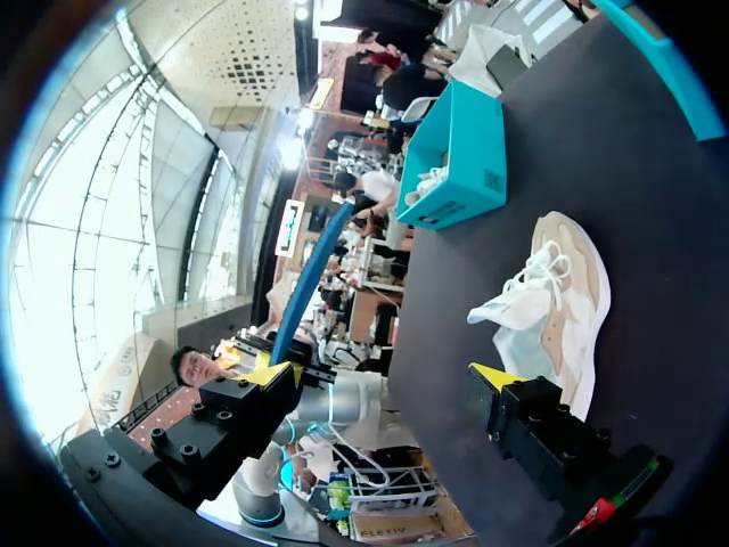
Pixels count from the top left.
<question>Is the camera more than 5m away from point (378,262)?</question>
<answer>nope</answer>
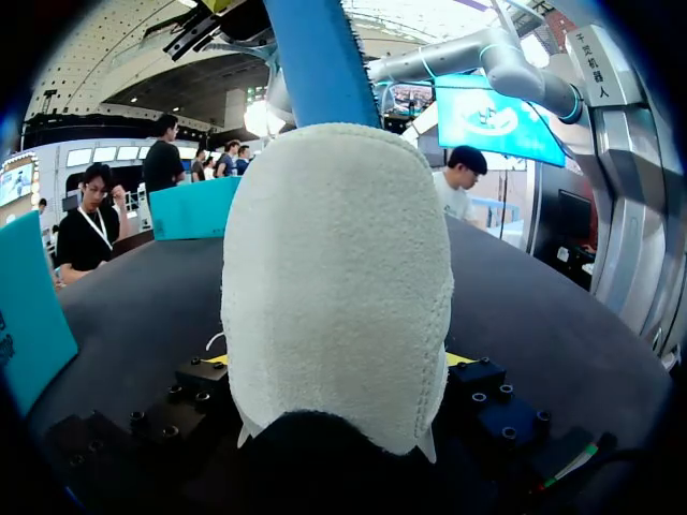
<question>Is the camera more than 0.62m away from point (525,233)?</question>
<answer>yep</answer>
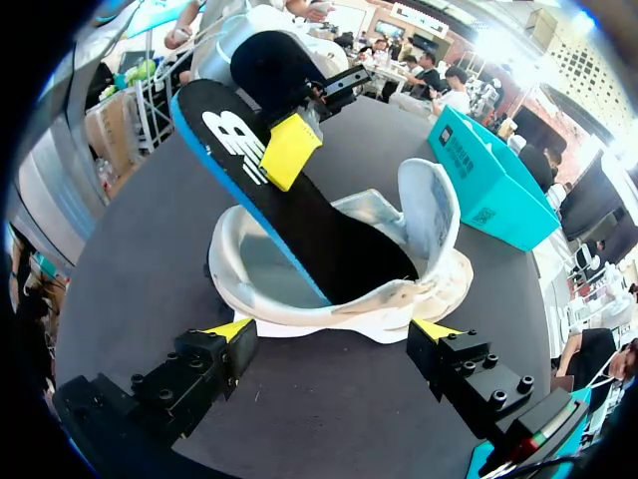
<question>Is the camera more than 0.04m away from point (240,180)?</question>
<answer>yep</answer>
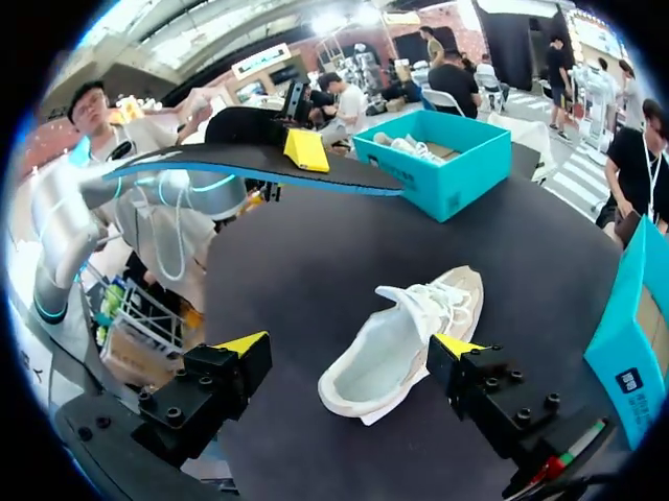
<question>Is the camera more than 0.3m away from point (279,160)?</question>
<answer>nope</answer>
